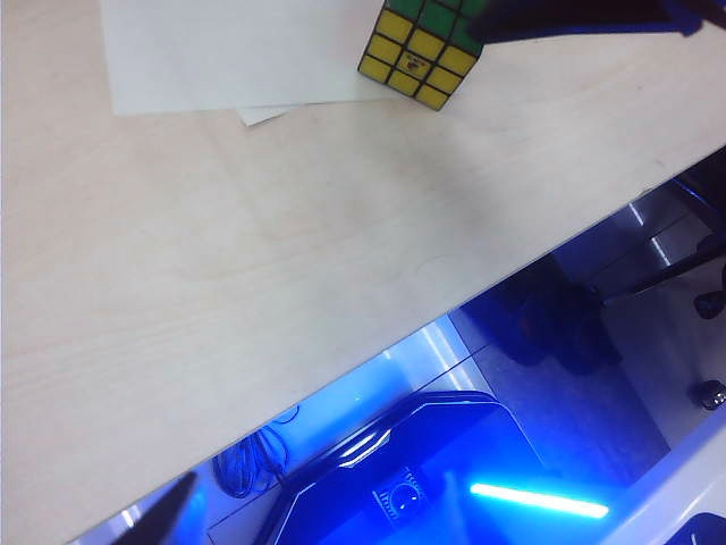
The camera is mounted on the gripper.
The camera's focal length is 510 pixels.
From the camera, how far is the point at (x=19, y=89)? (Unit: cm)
approx. 27.0 cm

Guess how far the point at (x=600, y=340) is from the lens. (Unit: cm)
approx. 117.7 cm

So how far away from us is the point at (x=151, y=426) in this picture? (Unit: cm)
approx. 25.3 cm

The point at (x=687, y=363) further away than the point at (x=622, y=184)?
yes

